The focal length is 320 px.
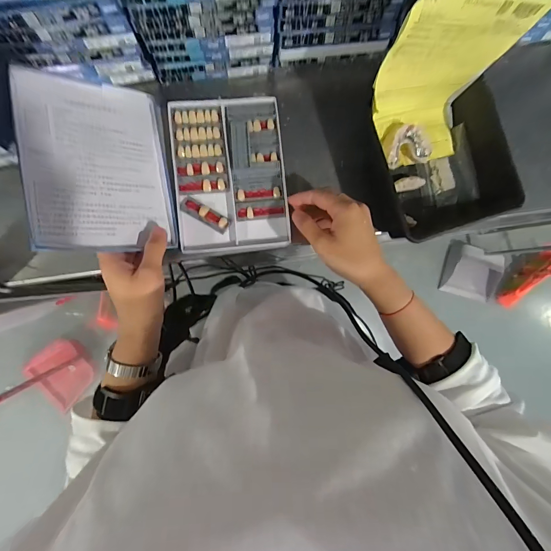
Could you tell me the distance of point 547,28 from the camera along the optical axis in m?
0.43

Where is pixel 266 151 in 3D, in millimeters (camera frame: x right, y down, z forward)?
(-11, -158, 408)

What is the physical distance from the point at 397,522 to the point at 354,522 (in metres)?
0.02

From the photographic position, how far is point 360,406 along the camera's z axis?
23.0 cm

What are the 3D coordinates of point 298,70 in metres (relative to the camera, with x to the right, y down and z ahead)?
(0.030, -0.274, 0.427)

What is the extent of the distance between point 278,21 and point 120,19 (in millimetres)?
162

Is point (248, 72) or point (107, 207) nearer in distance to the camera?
point (107, 207)

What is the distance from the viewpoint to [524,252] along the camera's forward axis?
1357mm

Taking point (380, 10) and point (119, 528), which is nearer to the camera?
point (119, 528)

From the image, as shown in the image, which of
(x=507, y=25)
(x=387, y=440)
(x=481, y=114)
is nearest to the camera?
(x=387, y=440)

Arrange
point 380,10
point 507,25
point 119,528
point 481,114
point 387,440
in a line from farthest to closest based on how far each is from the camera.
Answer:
point 481,114 → point 380,10 → point 507,25 → point 387,440 → point 119,528

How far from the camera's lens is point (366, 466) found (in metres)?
0.19

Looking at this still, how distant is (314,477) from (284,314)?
0.688ft

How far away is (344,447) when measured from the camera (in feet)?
0.66

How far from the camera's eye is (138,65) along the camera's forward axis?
0.38 metres

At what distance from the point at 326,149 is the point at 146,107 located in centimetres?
22.9

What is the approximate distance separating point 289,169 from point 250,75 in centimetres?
13.2

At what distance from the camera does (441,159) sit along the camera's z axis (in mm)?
429

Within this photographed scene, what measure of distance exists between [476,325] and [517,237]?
0.46 meters

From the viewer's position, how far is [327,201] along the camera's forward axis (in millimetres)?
349

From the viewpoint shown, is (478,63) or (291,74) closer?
(478,63)

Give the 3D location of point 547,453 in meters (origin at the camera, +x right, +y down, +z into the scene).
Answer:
(0.249, 0.163, 0.294)

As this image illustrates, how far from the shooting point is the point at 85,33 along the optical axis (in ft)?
1.04
